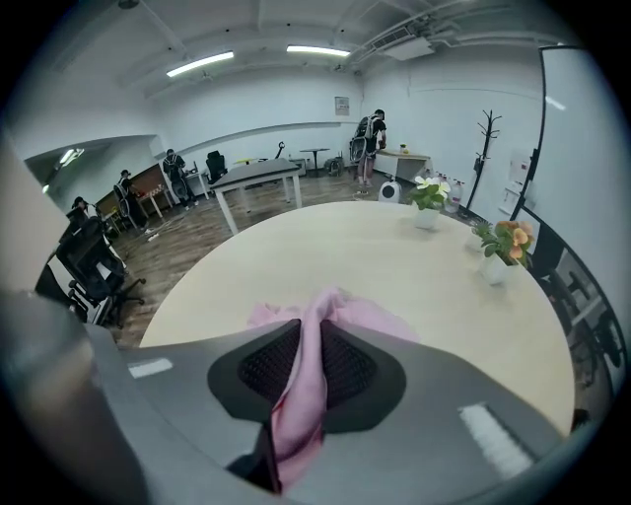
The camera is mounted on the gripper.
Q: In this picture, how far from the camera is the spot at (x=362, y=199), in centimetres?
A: Approximately 239.8 cm.
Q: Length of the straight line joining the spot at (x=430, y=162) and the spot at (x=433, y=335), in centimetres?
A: Approximately 349.3 cm.
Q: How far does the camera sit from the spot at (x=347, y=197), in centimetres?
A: Approximately 255.0 cm.
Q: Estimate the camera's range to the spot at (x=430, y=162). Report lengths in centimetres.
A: Approximately 224.8 cm.
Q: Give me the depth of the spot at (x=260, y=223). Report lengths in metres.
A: Approximately 0.463 m.
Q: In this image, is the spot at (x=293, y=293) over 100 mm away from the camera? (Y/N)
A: Y.
